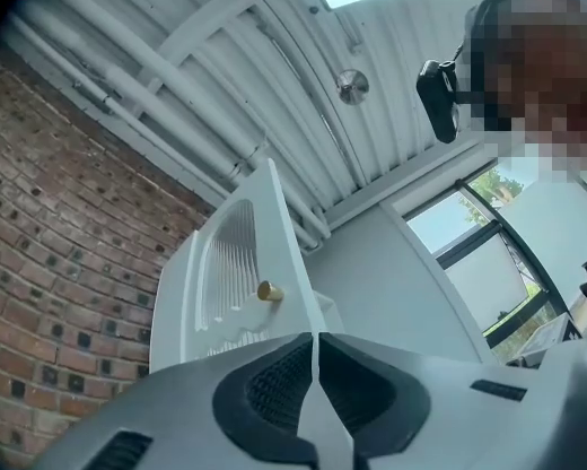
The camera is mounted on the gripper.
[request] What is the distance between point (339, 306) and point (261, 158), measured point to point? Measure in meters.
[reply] 1.277
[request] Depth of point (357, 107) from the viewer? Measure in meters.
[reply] 1.129
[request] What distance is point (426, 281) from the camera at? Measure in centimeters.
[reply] 105.0
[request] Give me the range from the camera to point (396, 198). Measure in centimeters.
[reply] 151.6
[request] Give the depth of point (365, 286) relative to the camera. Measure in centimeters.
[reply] 132.0
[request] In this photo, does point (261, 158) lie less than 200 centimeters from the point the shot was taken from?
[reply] Yes
